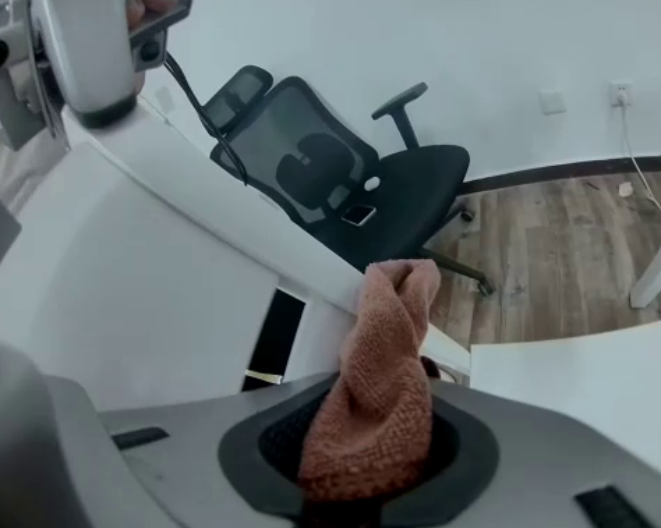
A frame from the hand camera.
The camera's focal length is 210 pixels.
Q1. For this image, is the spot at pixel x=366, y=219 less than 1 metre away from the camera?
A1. yes

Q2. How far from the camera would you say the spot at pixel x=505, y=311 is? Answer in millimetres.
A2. approximately 569 millimetres

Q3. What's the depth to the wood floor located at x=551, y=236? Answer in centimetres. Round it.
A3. approximately 53 centimetres

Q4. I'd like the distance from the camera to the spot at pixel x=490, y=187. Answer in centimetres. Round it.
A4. approximately 80 centimetres

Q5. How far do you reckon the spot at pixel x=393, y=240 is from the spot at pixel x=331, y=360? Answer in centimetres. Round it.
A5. approximately 44 centimetres

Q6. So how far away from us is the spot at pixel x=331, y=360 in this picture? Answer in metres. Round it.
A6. approximately 0.11 metres

